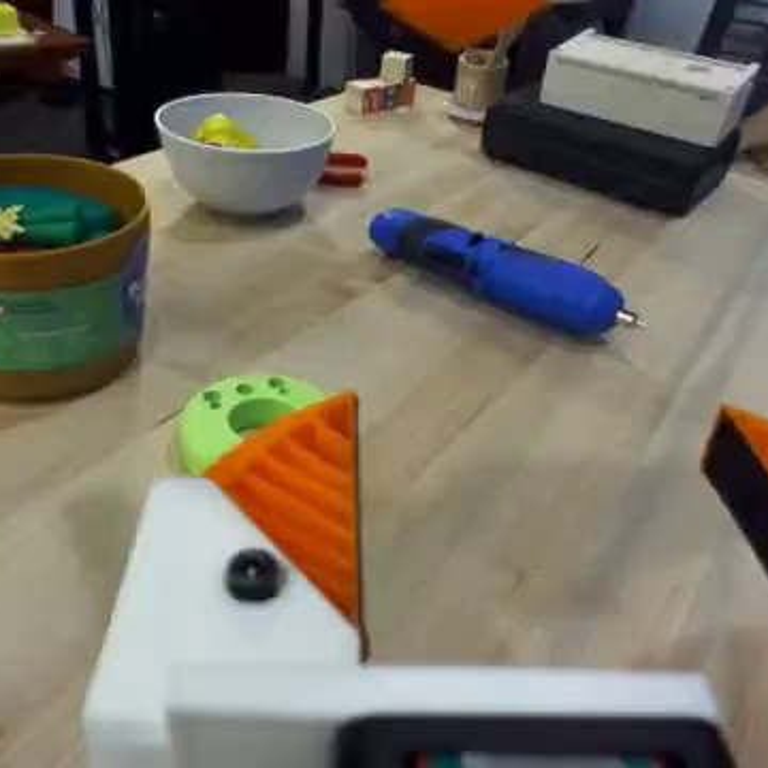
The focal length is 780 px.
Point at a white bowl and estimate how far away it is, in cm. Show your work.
Pixel: (252, 182)
Endpoints: (167, 153), (327, 153)
Size in the image = 327 - 167 = 160 px
Actual size ≈ 12.8 cm
Distance = focal length * actual size / size in the image = 780 * 12.8 / 160 = 62.4 cm
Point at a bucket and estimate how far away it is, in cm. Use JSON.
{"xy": [28, 316], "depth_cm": 40.2}
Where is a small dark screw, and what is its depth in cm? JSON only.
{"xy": [257, 568], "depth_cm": 13.2}
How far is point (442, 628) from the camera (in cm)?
34.5
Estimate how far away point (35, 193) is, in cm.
47.3
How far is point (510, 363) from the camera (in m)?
0.524
